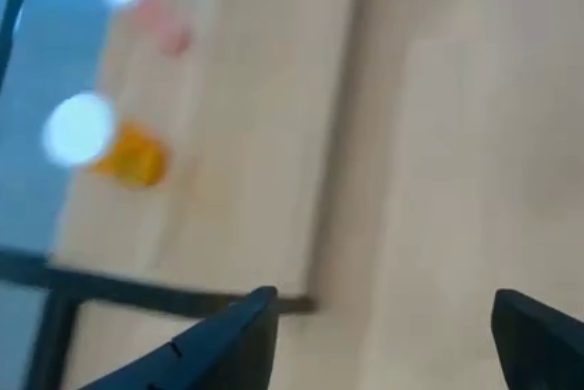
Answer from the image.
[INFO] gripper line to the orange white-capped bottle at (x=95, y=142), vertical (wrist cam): Up: 1.5 cm.
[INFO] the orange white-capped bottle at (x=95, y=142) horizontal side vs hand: Left.
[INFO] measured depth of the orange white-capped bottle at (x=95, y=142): 26.9 cm.
